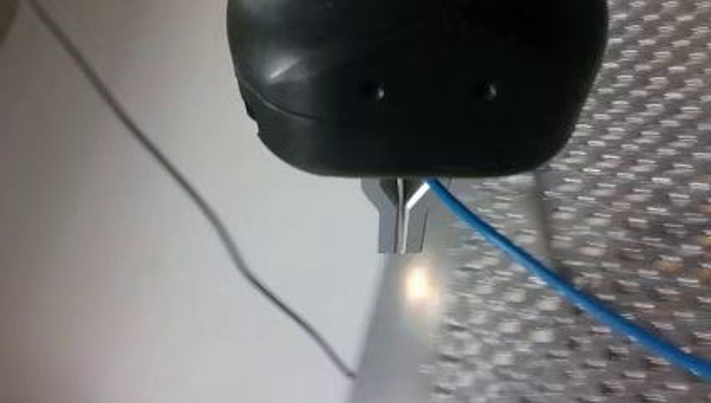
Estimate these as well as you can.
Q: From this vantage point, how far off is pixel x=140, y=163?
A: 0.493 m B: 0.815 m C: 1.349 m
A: A: 0.493 m
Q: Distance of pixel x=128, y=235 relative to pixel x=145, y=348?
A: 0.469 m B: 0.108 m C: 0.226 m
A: B: 0.108 m
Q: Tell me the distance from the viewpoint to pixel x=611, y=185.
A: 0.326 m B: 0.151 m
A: A: 0.326 m
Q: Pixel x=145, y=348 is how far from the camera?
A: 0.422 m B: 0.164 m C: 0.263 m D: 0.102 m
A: A: 0.422 m
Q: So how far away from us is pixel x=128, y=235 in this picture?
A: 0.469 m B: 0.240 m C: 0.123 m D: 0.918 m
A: A: 0.469 m
